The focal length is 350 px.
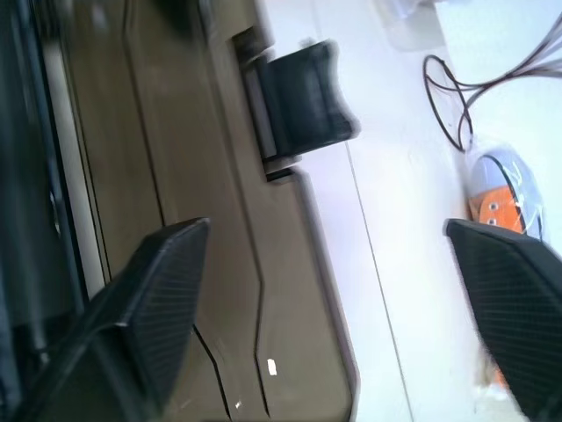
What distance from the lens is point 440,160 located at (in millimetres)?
471

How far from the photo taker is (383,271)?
0.978ft

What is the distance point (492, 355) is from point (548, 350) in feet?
0.060

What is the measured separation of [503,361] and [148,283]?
0.254 ft

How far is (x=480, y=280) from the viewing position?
8.5 cm

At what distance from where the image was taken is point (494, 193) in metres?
0.390

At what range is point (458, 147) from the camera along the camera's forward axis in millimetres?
520

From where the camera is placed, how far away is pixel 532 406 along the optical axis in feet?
0.220

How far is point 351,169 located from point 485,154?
230 mm

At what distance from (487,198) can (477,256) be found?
1.173 ft

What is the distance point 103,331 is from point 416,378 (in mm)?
296

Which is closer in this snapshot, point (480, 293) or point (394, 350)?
point (480, 293)

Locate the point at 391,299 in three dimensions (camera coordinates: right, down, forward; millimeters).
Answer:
(97, 75, 295)

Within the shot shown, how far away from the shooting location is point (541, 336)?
6.5cm

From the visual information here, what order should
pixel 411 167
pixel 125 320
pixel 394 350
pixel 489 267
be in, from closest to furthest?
pixel 125 320
pixel 489 267
pixel 394 350
pixel 411 167

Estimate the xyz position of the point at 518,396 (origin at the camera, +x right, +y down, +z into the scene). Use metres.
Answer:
(0.049, 0.038, 0.071)

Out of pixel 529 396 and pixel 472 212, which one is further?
pixel 472 212

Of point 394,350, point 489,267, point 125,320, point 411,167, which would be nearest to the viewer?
point 125,320

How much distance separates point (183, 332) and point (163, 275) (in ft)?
0.056

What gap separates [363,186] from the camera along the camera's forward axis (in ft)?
1.027

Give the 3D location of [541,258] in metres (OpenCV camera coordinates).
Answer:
(0.052, 0.009, 0.068)

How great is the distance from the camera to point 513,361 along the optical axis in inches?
2.84

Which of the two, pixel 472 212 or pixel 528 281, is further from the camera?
pixel 472 212
